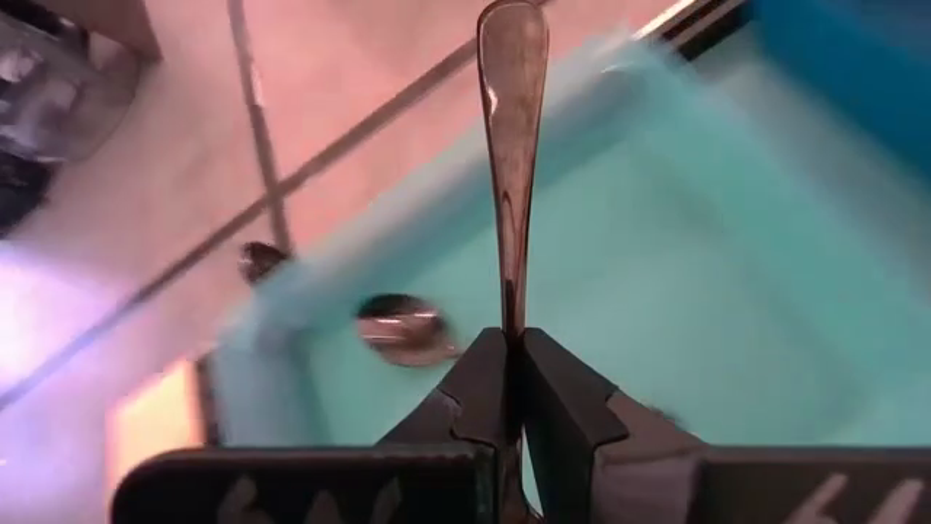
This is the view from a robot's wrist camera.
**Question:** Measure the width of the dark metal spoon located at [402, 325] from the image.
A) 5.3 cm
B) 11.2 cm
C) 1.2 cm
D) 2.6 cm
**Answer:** A) 5.3 cm

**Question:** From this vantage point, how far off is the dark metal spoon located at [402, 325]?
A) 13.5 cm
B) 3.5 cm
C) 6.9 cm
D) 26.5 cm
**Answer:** D) 26.5 cm

